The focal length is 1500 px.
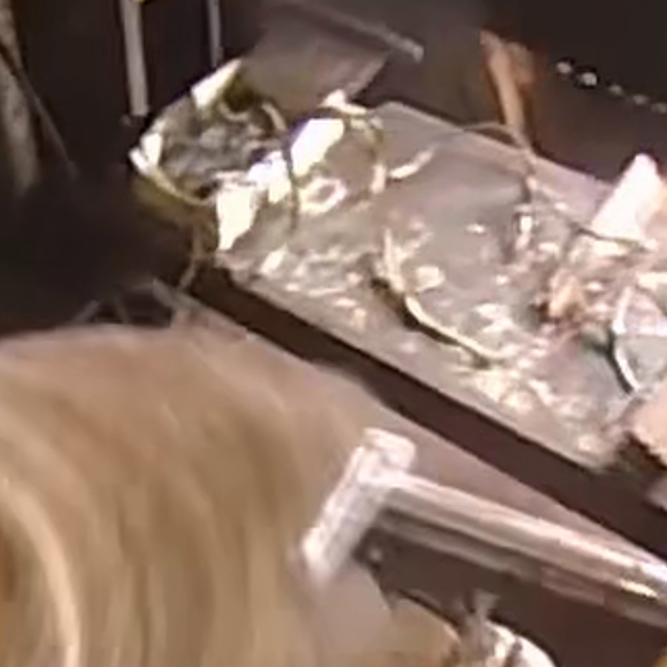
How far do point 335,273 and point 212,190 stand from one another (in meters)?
0.144

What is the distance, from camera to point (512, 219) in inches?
57.21

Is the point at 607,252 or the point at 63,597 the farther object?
the point at 607,252

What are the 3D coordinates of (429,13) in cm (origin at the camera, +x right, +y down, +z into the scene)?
(11.7, -39.1, 183.1)

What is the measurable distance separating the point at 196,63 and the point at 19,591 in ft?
4.365

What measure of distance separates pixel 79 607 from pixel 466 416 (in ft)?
3.729

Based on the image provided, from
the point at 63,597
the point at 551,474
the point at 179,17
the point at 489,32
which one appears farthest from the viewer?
the point at 489,32

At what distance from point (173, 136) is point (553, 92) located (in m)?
0.561

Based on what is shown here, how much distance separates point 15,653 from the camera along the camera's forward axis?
25.7 cm

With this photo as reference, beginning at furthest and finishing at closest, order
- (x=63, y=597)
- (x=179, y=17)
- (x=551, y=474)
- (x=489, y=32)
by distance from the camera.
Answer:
(x=489, y=32)
(x=179, y=17)
(x=551, y=474)
(x=63, y=597)

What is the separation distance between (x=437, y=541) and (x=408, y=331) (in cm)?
24.9

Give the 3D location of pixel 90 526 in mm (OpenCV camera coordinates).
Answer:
(-44, 35, 270)

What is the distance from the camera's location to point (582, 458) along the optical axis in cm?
130.8

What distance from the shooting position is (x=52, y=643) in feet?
0.849

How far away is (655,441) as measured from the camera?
1289mm

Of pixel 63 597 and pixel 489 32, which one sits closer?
pixel 63 597

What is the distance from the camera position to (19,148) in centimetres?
166.3

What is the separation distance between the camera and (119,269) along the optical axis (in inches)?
65.45

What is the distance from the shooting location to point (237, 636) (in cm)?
29.2

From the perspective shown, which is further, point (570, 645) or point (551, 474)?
point (570, 645)

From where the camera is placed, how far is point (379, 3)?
1827 millimetres

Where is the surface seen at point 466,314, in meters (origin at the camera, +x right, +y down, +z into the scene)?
(0.121, -0.018, 1.390)

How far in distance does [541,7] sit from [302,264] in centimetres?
59.2
